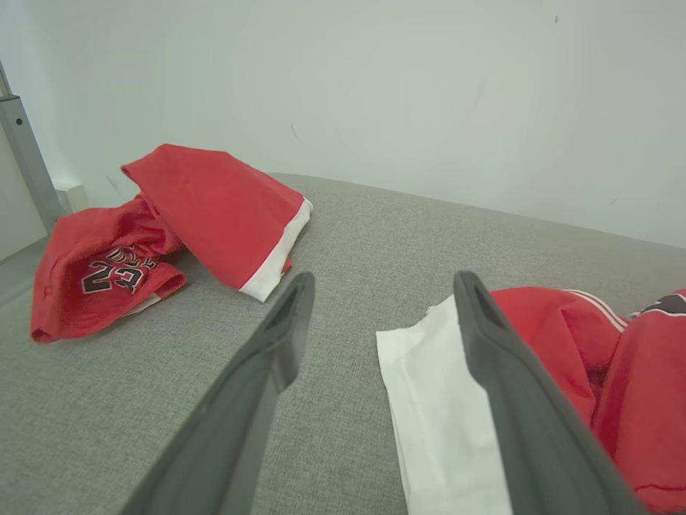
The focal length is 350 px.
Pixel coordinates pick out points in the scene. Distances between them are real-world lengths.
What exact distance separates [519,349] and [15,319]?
35.2 centimetres

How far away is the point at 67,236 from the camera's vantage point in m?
0.262

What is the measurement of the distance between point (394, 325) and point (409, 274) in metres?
0.065

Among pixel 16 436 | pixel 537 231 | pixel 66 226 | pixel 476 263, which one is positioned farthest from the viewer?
pixel 537 231

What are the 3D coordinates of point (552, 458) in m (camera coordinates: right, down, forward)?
(0.035, 0.034, 0.053)

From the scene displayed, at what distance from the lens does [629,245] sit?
38.6 cm

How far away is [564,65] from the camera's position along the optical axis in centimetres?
50.3

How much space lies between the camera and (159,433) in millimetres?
200

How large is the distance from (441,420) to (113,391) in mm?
200

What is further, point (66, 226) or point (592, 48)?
point (592, 48)

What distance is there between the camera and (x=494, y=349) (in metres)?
0.075

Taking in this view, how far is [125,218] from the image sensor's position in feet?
0.905

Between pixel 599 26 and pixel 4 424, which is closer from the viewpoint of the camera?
pixel 4 424

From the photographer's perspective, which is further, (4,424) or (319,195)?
(319,195)

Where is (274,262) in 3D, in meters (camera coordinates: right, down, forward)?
(-0.054, 0.004, 0.284)

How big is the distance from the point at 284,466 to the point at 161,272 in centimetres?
17.5

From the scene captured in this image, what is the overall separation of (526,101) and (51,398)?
66.8 cm

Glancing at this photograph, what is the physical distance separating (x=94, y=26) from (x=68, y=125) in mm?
244

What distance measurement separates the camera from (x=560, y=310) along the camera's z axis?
209 millimetres

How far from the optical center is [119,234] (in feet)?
0.903

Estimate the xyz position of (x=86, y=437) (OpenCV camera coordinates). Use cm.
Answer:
(-14.3, 10.1, 19.8)

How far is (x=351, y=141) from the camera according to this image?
2.171ft

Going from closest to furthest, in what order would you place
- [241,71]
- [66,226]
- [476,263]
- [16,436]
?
1. [16,436]
2. [66,226]
3. [476,263]
4. [241,71]
